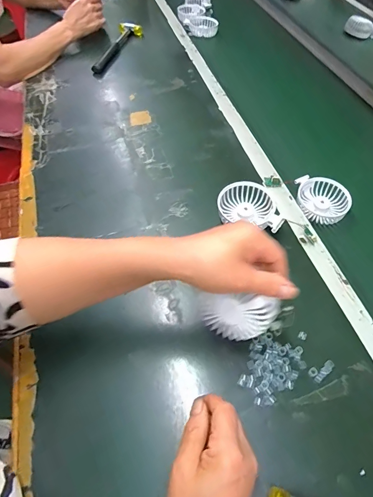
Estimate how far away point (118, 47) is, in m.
0.839
